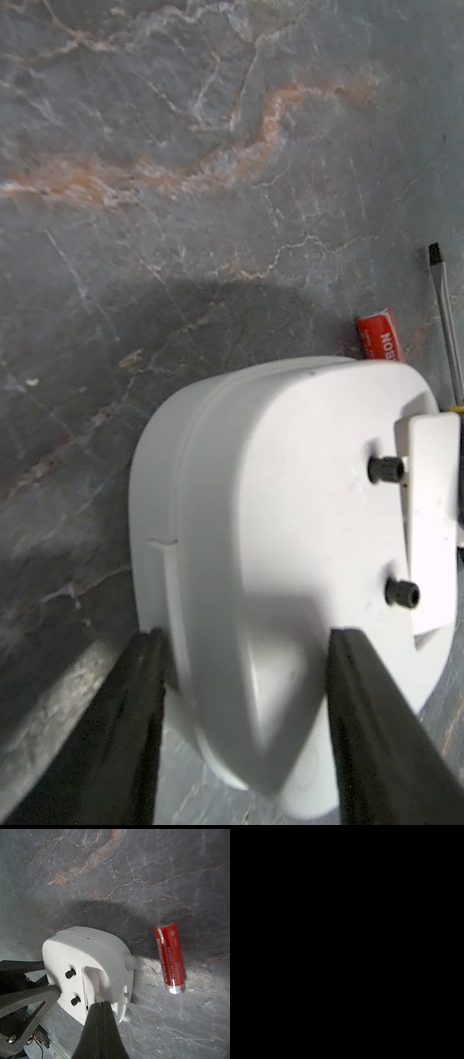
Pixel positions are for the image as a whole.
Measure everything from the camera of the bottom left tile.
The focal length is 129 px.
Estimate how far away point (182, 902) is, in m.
0.08
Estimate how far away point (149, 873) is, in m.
0.09
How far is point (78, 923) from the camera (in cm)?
14.6
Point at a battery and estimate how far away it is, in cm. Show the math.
Pixel: (170, 958)
Edge pixels: (164, 924), (177, 993)
Size in pixels = √((177 − 164)² + (993 − 924)²) = 70 px
Real size ≈ 4.8 cm
Depth = focal length × real size ÷ size in pixels = 129 × 4.8 ÷ 70 = 8.8 cm
